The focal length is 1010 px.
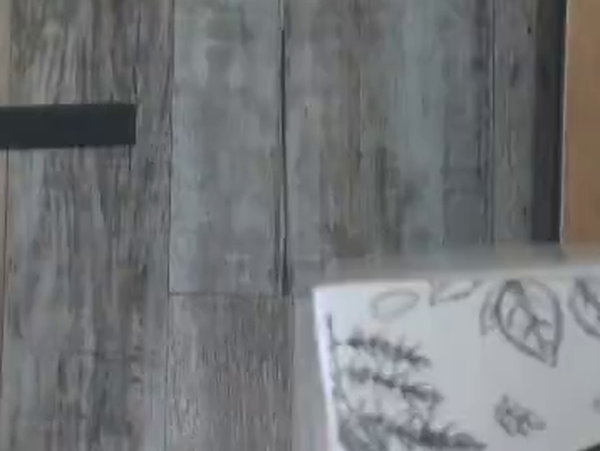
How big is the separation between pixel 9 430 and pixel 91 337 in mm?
52

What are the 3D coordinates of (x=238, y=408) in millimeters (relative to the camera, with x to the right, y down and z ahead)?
(-25, 75, 420)

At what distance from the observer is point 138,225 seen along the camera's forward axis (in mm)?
427

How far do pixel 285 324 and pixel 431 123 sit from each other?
0.103 meters

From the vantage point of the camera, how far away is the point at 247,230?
42.1 cm

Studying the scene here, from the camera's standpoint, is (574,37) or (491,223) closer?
(574,37)

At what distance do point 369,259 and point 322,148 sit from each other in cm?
5.0

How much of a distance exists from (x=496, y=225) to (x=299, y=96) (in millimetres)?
98

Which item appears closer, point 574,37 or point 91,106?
point 574,37

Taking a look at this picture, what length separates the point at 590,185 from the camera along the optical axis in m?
0.333

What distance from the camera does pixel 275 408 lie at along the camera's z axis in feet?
1.373

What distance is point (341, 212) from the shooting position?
41.7 cm

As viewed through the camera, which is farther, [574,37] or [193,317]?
[193,317]

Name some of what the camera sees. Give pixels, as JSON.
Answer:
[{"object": "white carton", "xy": [575, 418]}]

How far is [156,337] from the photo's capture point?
424mm

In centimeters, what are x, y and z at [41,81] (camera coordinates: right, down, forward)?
(-11.1, -6.2, 43.5)

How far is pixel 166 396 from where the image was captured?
42.3 centimetres

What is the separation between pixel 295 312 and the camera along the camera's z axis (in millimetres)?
418
